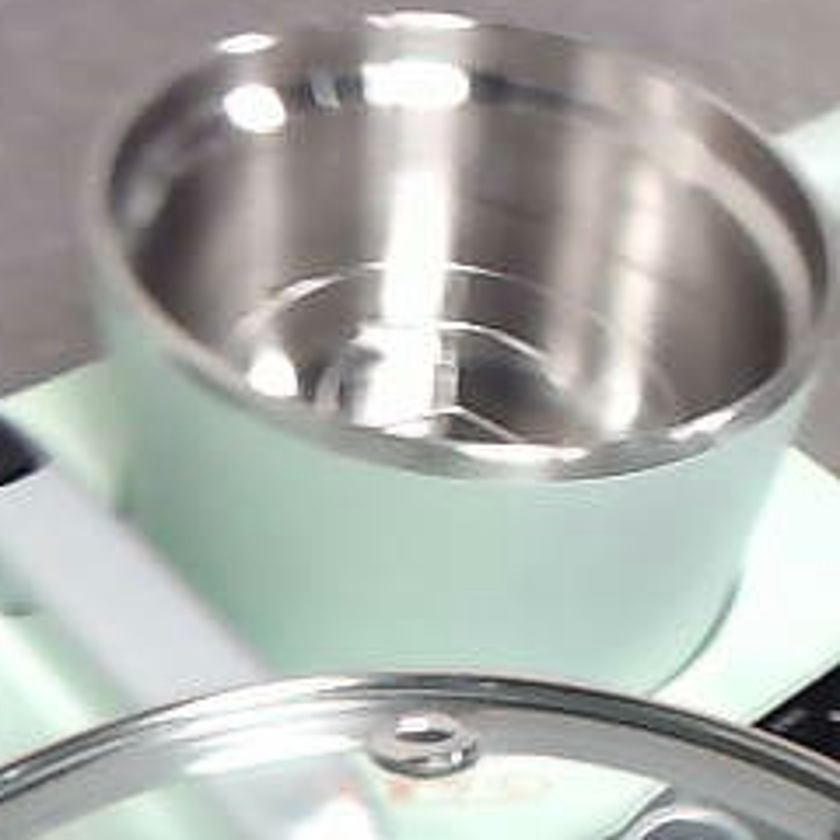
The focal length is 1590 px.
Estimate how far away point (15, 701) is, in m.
0.30
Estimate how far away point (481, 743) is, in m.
0.19
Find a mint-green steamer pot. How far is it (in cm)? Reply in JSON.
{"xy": [460, 295], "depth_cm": 40.3}
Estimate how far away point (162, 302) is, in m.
0.35
